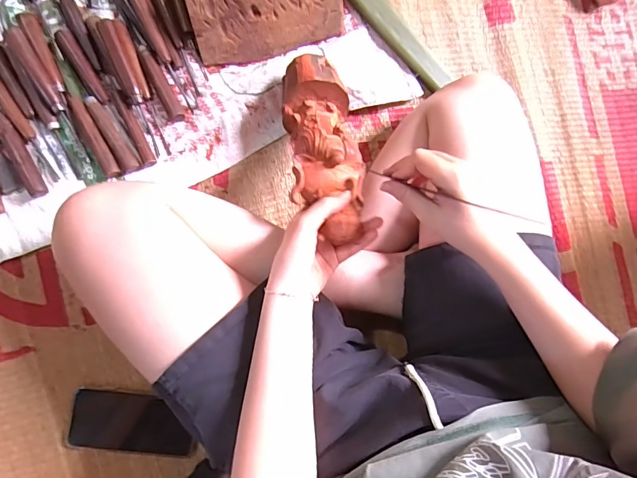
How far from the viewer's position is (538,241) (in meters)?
0.45

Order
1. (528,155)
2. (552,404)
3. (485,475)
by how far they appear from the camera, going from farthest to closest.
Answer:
1. (528,155)
2. (552,404)
3. (485,475)

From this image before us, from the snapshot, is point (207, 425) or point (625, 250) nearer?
point (207, 425)

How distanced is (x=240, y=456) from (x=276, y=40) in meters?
0.51

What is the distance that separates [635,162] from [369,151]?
44.0 centimetres

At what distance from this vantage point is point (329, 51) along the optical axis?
60.4 centimetres

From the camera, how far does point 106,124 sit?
55.1cm

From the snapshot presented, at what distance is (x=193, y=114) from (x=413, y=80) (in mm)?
318

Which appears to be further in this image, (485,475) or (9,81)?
(9,81)

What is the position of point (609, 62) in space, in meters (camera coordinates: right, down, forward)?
(0.462, -0.282, 0.665)

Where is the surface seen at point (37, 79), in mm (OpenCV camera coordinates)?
(-354, -201, 527)

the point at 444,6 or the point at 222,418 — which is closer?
the point at 222,418

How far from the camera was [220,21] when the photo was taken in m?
0.55

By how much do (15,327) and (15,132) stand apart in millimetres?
250

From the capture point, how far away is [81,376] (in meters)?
0.54

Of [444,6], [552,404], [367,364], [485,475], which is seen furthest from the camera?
[444,6]

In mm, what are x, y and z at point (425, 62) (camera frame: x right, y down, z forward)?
(154, -254, 602)

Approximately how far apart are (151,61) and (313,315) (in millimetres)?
409

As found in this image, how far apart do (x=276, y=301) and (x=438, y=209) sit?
6.69 inches

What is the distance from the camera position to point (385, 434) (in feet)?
1.18

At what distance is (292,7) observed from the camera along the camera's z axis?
1.841 ft

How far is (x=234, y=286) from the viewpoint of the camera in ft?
1.40

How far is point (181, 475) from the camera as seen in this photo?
1.849ft
